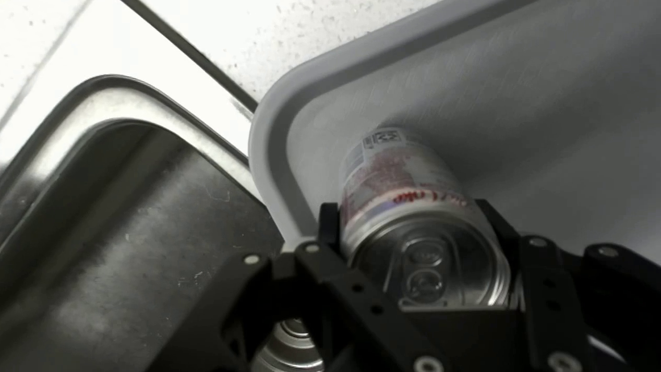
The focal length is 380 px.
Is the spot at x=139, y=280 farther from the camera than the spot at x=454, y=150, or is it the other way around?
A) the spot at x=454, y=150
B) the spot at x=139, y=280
B)
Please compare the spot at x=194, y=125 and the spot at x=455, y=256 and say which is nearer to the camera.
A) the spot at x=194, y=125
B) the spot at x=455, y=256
B)
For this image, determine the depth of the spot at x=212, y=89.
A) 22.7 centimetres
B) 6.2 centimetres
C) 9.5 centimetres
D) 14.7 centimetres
A)
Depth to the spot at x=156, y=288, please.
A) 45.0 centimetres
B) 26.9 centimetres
A)
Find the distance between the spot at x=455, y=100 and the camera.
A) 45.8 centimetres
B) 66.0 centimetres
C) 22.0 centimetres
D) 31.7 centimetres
C)
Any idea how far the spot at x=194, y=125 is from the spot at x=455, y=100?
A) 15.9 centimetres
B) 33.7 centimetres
A)
